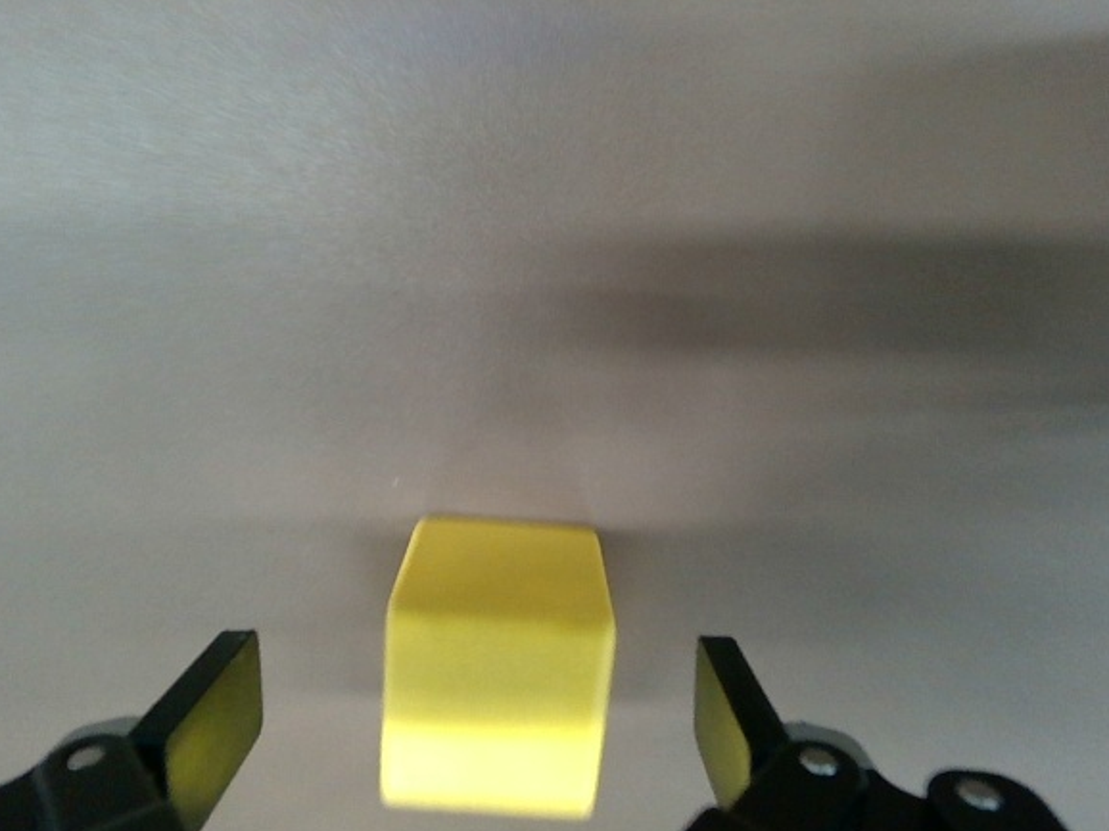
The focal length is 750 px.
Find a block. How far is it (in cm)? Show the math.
Pixel: (501, 620)
Opposite edges: (385, 659), (611, 675)
Size in the image = √((611 - 385)² + (675 - 659)²) = 227 px
Real size ≈ 4.9 cm
Depth = focal length · real size / size in the image = 750 · 4.9 / 227 = 16.2 cm
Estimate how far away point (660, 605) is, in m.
0.21
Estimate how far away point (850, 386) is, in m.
0.20
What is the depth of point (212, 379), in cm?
19.5
